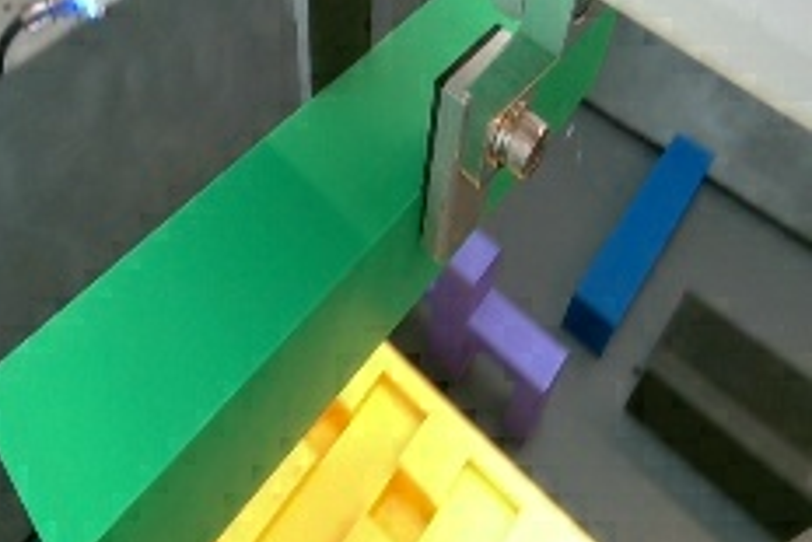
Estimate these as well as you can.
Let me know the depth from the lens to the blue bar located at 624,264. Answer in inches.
17.6 inches
